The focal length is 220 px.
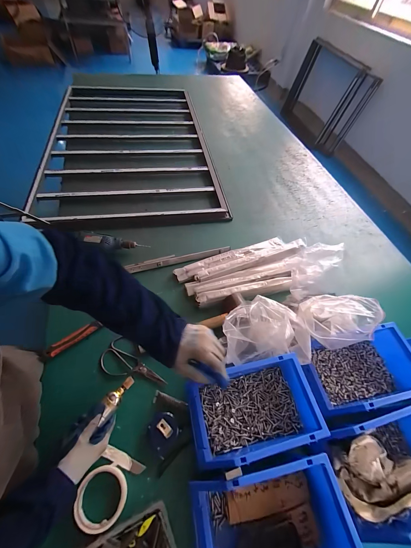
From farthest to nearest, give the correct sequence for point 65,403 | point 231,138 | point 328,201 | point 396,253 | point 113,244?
point 231,138, point 328,201, point 396,253, point 113,244, point 65,403

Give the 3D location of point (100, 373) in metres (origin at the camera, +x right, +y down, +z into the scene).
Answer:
(-0.261, 0.249, 0.558)

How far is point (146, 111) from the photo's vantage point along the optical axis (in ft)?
4.213

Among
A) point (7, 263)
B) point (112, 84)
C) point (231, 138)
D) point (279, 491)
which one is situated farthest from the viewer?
point (112, 84)

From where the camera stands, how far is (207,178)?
0.999 metres

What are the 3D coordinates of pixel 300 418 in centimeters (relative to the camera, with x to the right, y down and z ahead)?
(20.6, 31.4, 48.5)

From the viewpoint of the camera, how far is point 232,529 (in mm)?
412

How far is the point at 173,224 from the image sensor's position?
0.843m

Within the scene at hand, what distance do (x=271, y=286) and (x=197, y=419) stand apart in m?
0.403

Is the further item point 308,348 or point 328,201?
point 328,201

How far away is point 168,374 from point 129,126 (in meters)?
1.236

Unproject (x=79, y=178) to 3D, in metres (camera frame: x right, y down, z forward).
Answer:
(-0.526, -0.400, 0.931)

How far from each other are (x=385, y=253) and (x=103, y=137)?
1346mm

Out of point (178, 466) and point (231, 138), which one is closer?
point (178, 466)

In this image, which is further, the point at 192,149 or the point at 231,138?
the point at 231,138

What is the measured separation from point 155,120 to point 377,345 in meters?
1.441

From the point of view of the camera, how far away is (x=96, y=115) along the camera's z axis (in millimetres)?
1187

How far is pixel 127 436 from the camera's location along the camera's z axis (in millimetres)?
486

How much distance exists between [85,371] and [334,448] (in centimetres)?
58.6

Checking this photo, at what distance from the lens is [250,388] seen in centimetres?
51.3

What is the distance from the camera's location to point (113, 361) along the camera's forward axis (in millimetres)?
560

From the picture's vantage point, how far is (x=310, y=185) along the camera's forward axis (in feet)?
3.461

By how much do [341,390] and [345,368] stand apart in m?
0.063
